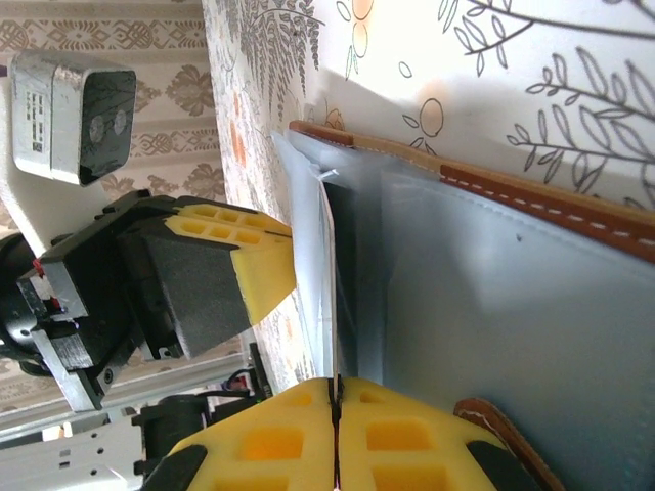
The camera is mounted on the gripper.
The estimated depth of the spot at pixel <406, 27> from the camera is 8.6 cm.
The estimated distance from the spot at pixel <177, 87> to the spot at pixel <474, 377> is 57.3 cm.
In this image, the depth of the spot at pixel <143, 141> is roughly 56.1 cm.
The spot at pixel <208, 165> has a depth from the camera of 61.2 cm.
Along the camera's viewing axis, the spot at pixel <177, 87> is 54.1 cm out.
